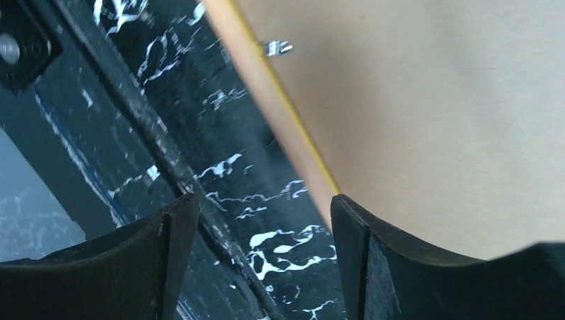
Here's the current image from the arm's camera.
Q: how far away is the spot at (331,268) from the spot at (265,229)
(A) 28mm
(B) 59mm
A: B
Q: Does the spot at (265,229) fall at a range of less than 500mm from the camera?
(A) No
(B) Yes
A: B
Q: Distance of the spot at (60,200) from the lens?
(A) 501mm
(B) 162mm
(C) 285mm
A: C
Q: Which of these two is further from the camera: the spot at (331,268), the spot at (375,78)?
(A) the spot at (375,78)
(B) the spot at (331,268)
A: B
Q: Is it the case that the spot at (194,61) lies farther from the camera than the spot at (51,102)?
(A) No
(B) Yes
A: A
